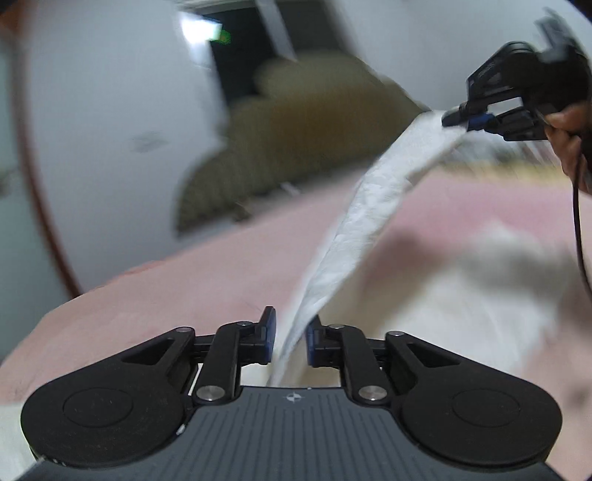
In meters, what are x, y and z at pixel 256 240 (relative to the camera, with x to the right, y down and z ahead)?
(-0.082, -0.018, 0.616)

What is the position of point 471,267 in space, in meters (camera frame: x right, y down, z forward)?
(0.200, 0.021, 0.263)

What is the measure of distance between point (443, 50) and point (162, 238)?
2468 millimetres

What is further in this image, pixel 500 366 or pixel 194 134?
pixel 194 134

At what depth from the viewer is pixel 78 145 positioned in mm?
1168

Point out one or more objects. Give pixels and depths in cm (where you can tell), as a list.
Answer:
- pink bed cover (192,274): 53.4 cm
- white pants (370,207)
- white wall (111,130): 122.6 cm
- dark doorway (237,59): 140.0 cm

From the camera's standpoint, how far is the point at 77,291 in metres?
1.303

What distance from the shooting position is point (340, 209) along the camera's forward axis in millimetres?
639

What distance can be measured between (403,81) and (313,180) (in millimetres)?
1151

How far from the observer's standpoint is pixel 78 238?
1284 mm

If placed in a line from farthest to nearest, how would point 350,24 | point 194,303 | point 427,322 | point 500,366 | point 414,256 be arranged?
point 350,24 → point 194,303 → point 414,256 → point 427,322 → point 500,366

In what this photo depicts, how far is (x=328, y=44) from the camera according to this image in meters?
1.542

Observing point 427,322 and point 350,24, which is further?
point 350,24

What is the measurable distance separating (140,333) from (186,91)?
1474 millimetres

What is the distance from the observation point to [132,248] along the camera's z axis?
1416 mm

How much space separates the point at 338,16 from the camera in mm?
1472

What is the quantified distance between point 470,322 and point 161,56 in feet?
6.054

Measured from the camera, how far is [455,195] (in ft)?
1.624
